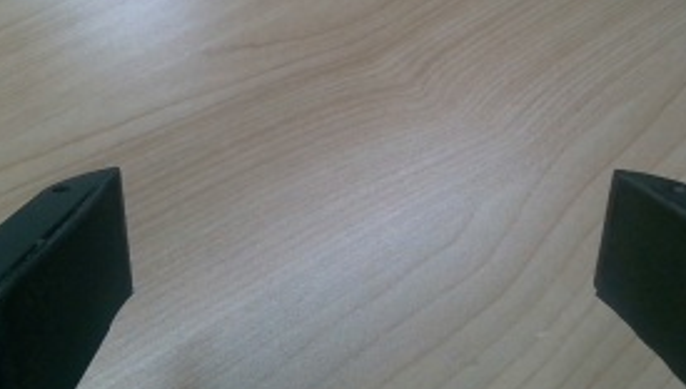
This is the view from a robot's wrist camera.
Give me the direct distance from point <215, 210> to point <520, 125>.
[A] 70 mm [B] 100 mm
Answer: B
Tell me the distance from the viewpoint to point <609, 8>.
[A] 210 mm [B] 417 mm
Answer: A
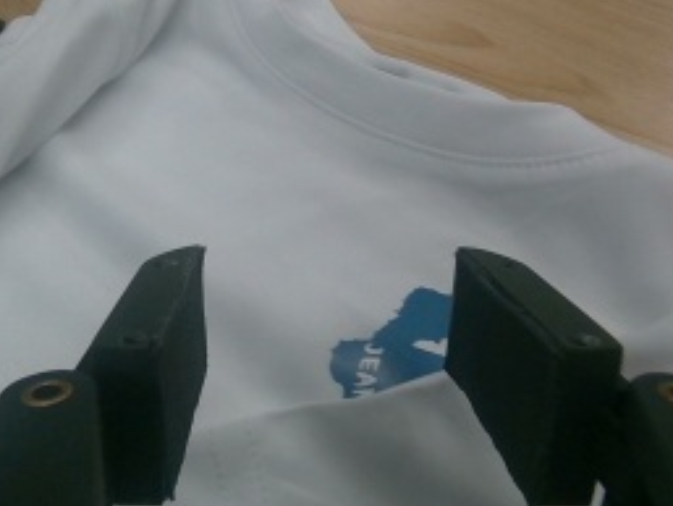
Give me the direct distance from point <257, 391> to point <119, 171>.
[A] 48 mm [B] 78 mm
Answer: B
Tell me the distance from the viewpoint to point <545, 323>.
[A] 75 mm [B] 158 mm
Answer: A
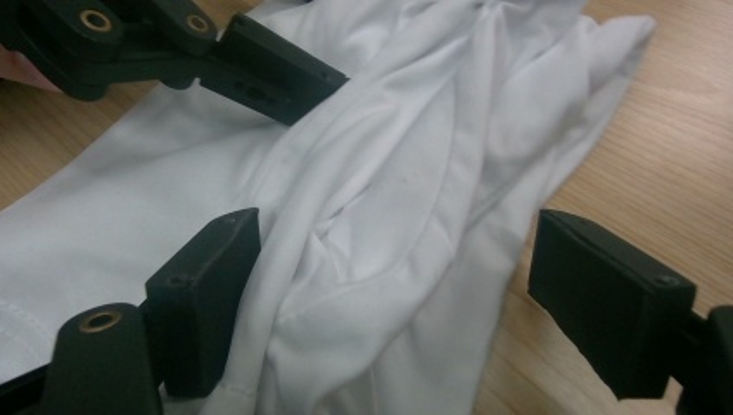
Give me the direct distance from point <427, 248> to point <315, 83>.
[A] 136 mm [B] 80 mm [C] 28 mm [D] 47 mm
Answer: D
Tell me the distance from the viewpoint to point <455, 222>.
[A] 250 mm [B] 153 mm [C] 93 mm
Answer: C
